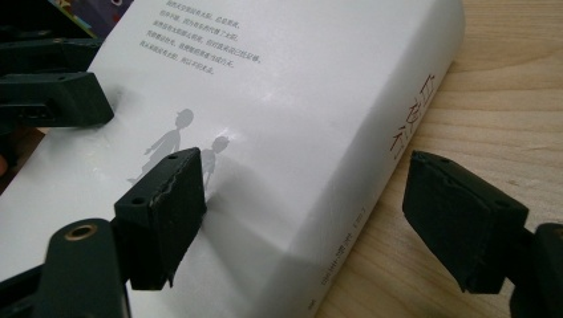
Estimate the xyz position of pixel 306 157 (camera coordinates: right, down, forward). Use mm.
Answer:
(8, -1, 88)

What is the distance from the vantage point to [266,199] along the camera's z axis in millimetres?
88

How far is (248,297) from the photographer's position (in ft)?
0.261

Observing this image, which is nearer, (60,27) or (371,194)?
(371,194)

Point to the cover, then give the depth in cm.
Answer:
[279, 85], 9.9 cm

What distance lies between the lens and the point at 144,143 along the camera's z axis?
126mm

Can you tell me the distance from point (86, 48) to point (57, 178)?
0.075 meters

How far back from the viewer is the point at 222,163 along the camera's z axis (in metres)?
0.097

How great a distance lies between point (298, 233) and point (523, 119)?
10.5 cm

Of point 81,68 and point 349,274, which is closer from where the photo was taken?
point 349,274

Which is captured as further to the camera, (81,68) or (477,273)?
(81,68)

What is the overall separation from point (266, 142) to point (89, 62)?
5.29 inches

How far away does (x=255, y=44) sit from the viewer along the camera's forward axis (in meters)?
0.121

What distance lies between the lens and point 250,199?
0.090 meters

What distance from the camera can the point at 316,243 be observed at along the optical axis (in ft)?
0.273

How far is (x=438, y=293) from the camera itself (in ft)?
0.324

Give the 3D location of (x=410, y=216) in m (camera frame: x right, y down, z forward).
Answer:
(0.041, 0.018, 0.091)

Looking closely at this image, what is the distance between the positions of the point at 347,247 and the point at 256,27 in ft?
0.316
